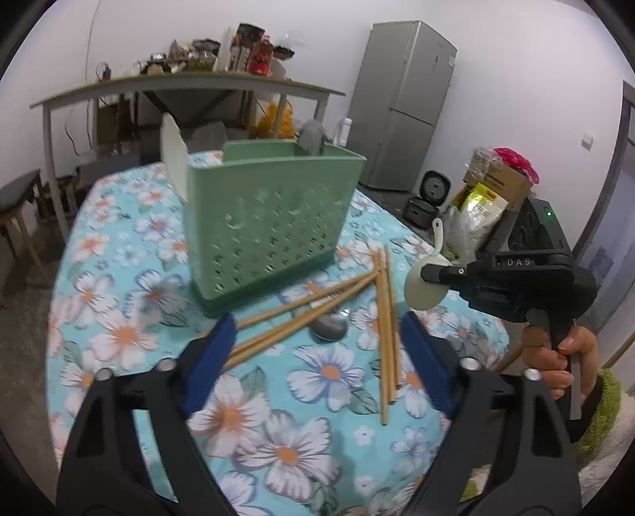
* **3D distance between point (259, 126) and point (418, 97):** 132.7 centimeters.
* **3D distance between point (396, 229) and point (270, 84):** 65.4 centimeters.
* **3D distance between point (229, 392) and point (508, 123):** 233.3 centimeters.
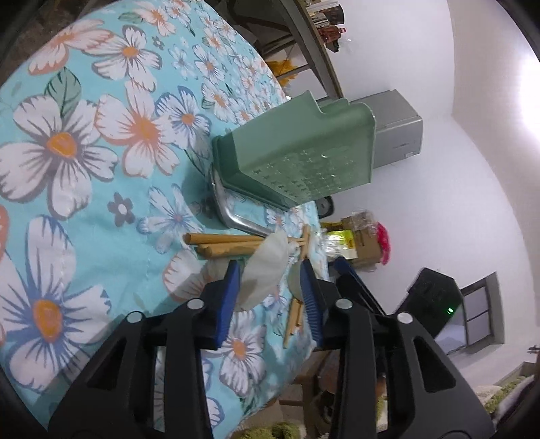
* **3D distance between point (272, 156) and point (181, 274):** 11.4 centimeters.
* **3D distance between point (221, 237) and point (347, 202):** 239.5 centimeters.
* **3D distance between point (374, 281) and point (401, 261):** 35.7 centimeters.
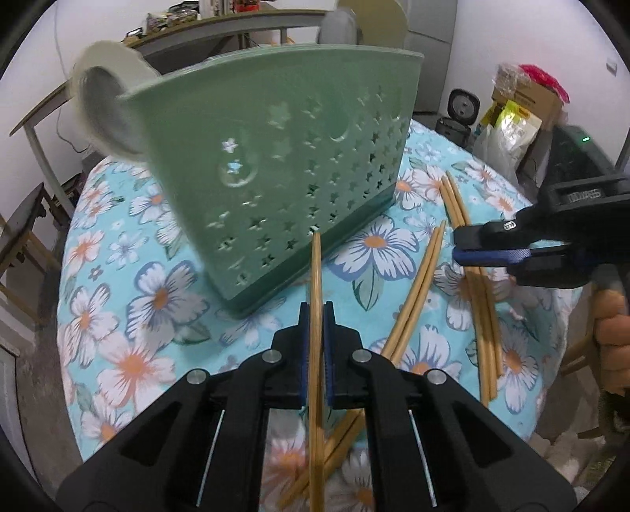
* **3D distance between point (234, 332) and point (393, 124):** 17.6 centimeters.
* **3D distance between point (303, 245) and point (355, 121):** 8.5 centimeters.
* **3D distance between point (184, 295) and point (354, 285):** 12.3 centimeters.
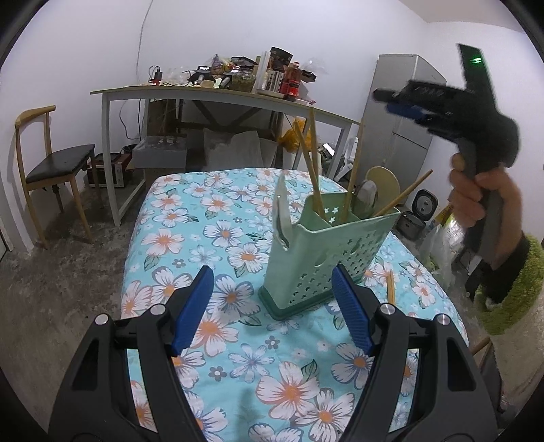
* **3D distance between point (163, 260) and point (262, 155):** 127.8 centimeters.
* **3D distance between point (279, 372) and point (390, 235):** 44.0 centimeters.
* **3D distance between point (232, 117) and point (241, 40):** 84.3 centimeters.
